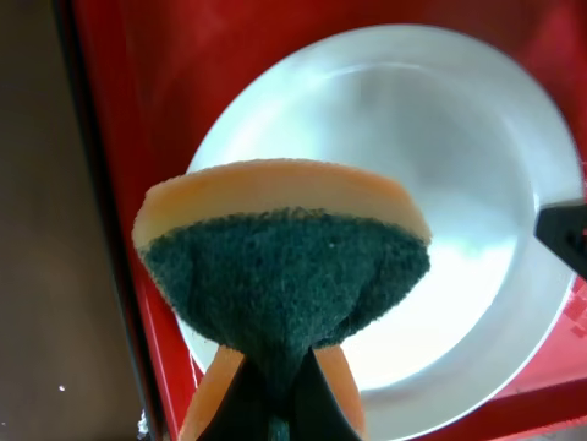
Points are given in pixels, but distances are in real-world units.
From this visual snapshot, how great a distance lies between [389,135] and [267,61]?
6.1 centimetres

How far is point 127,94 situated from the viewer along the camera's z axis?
0.496ft

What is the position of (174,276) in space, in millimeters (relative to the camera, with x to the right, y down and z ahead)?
(-22, 10, 73)

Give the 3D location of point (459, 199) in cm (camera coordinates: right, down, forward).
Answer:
(7.8, -1.0, 19.0)

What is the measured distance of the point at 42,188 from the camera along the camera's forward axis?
0.504 ft

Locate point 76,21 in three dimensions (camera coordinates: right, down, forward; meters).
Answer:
(-0.079, -0.072, 0.141)

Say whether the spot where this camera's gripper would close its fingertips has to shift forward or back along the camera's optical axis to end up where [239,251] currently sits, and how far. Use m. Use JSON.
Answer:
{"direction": "back", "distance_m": 0.025}

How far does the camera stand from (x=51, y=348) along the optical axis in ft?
0.554

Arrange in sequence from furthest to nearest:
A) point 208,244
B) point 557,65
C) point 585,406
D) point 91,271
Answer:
point 585,406, point 557,65, point 91,271, point 208,244

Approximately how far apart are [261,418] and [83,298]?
13.5cm

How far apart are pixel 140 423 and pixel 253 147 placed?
13.9 centimetres

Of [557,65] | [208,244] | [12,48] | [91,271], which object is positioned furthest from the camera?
[557,65]

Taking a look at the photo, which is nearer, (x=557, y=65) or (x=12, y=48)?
(x=12, y=48)

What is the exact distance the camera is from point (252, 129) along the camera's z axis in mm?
163

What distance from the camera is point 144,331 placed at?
174mm

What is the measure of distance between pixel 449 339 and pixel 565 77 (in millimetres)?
137

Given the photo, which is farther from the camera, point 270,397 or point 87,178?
point 87,178

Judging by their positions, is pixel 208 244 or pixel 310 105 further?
pixel 310 105

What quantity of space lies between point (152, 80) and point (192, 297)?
0.110 m

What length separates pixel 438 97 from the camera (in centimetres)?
17.6

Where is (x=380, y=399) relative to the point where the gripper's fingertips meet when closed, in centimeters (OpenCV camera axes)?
(4.8, 5.8, 10.9)

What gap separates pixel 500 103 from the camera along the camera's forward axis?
180 mm

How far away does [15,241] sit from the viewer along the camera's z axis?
6.15 inches

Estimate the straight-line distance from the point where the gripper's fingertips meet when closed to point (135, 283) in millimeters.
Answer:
90

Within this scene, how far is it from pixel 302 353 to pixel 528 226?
16.7cm

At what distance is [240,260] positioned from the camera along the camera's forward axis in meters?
0.071

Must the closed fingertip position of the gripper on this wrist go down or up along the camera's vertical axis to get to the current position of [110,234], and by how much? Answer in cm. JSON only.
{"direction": "up", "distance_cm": 2.8}
